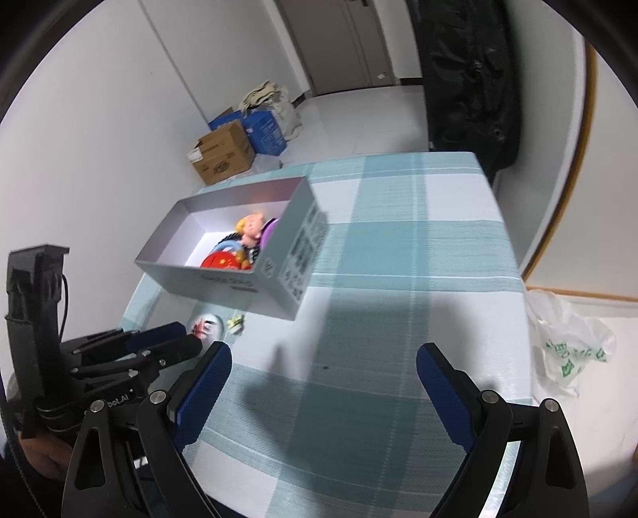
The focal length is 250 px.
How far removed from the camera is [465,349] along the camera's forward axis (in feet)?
0.429

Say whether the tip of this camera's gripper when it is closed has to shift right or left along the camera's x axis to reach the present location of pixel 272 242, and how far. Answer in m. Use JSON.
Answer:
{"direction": "left", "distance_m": 0.034}

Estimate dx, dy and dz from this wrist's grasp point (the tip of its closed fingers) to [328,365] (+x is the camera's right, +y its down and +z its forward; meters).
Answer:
(0.001, 0.023, 0.025)

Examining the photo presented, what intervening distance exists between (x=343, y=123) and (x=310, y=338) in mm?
1597

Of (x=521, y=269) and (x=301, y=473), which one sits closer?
(x=301, y=473)

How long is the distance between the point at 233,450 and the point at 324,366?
93 mm

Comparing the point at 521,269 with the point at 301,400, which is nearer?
the point at 301,400

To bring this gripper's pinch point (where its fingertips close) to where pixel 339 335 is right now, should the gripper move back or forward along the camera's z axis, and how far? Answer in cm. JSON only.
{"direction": "forward", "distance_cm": 3.6}

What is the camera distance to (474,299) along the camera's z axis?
14.6cm

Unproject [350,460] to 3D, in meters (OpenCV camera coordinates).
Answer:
(0.015, 0.108, 0.113)

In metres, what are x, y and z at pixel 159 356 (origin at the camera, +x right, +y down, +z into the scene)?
(-0.114, 0.056, 0.134)

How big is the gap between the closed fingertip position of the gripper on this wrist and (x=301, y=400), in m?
0.050

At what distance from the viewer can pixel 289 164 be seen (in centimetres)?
120.9

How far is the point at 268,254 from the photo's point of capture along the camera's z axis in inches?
5.79

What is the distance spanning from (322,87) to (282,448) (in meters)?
2.704

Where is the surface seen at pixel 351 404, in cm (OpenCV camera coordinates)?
(1.6, 7.8, 13.5)

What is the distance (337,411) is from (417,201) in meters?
0.192

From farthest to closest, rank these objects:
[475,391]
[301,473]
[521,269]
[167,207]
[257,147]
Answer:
[257,147], [167,207], [521,269], [301,473], [475,391]

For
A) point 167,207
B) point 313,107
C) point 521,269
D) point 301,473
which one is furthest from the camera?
point 313,107

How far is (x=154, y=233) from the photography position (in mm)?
226

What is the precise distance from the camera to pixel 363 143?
3.771 feet

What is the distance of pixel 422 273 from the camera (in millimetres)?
172

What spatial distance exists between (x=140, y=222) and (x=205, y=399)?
1111 mm

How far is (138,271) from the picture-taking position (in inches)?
33.58

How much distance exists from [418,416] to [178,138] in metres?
1.362

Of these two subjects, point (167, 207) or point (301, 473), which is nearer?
point (301, 473)

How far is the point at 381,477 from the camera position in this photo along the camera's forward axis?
102 millimetres
